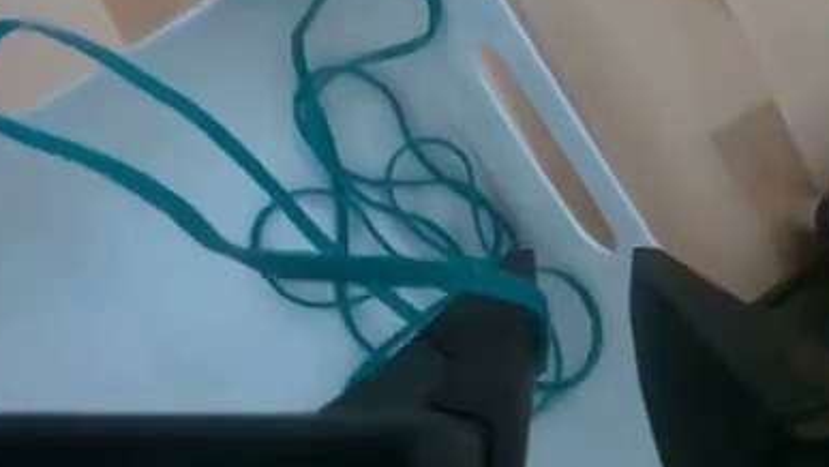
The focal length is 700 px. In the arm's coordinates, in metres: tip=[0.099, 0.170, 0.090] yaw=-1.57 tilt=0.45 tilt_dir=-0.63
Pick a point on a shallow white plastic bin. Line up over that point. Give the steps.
Shallow white plastic bin: at (28, 298)
Going straight down, the gripper lands at: (460, 214)
Gap right in the picture ≈ -0.116 m
Gap up in the picture ≈ -0.020 m
Picture right, in the arm's axes = (cos(yaw), sin(yaw)) = (cos(-1.57), sin(-1.57)) = (0.001, -1.000)
Picture up, in the arm's axes = (-sin(yaw), cos(yaw)) = (1.000, 0.001)
Move = gap right × picture right + gap up × picture up = -0.116 × (0.001, -1.000) + (-0.020) × (1.000, 0.001) = (-0.020, 0.116) m
Target = tip + move = (0.099, 0.170) + (-0.020, 0.116) = (0.079, 0.286) m
Distance to move = √((-0.020)² + 0.116²) = 0.118 m
Already lined up (within 0.02 m)? 0.118 ≥ 0.02, so no
